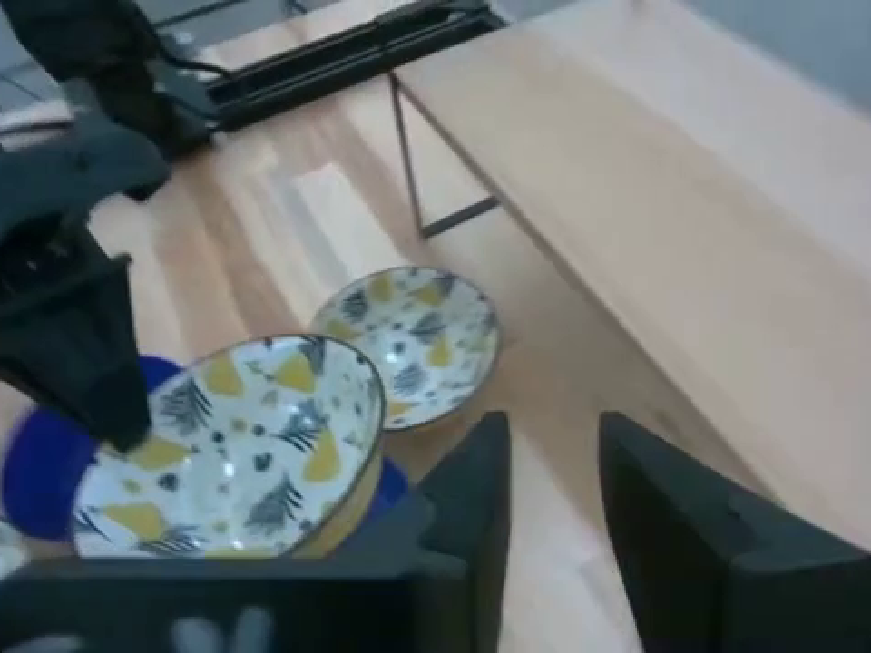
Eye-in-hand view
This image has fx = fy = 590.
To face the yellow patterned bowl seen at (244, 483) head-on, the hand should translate 116 millimeters to the left and 89 millimeters down.
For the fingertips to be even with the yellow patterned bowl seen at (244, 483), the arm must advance 110 millimeters.
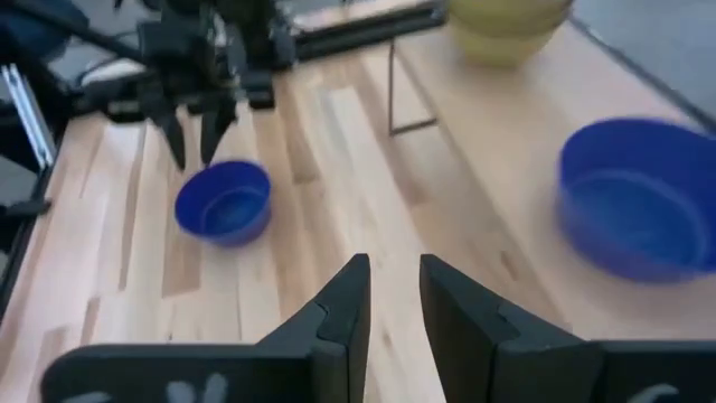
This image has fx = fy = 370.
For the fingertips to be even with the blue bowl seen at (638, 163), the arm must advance 171 millimeters.
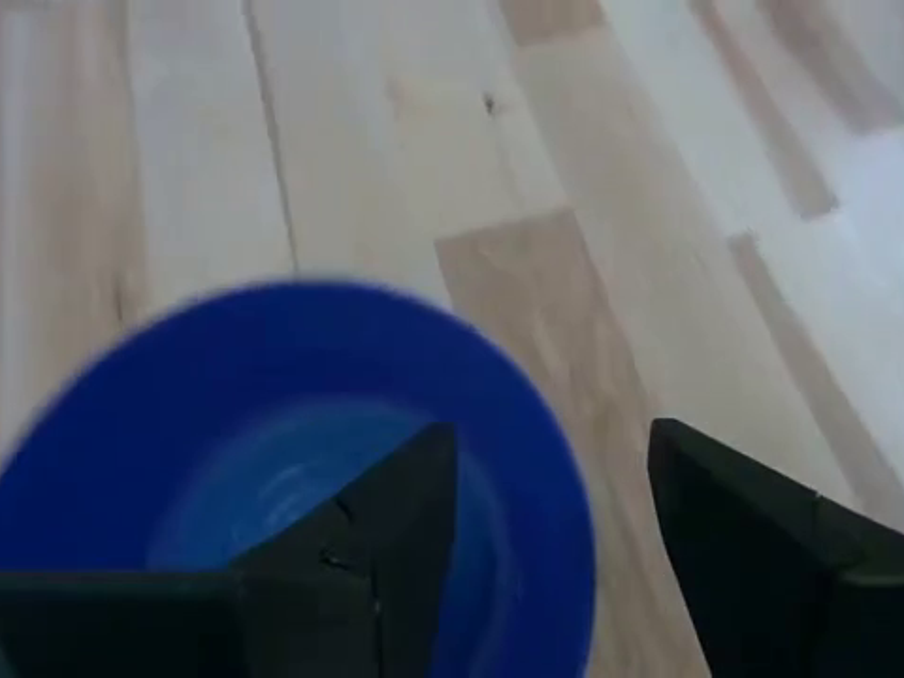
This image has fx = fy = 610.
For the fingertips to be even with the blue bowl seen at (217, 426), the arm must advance 39 millimeters.
